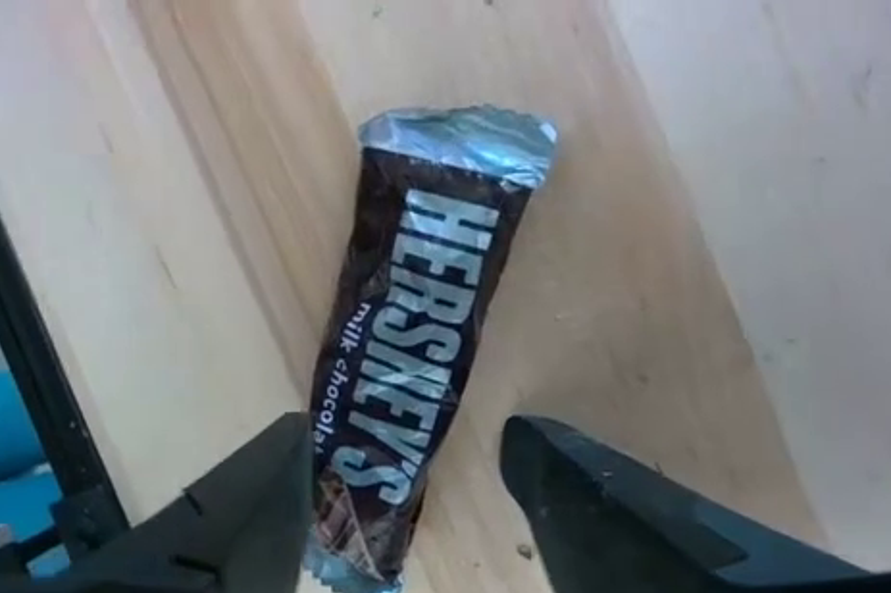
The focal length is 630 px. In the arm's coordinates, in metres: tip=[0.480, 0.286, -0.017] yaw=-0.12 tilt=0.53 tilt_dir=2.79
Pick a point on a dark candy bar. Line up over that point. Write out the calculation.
Dark candy bar: at (457, 164)
Spot straight below the gripper: (438, 445)
Error right in the image ~ 0.002 m
Error up in the image ~ 0.048 m
Image right, in the arm's axes = (cos(yaw), sin(yaw)) = (cos(-0.12), sin(-0.12)) = (0.993, -0.120)
Image up, in the arm's axes = (-sin(yaw), cos(yaw)) = (0.120, 0.993)
Move = error right * image right + error up * image up = 0.002 * (0.993, -0.120) + 0.048 * (0.120, 0.993) = (0.008, 0.047) m
Goal = tip + move = (0.480, 0.286) + (0.008, 0.047) = (0.488, 0.333) m
Distance to move = sqrt(0.008**2 + 0.047**2) = 0.048 m
Already lined up (within 0.02 m)? 0.048 >= 0.02, so no
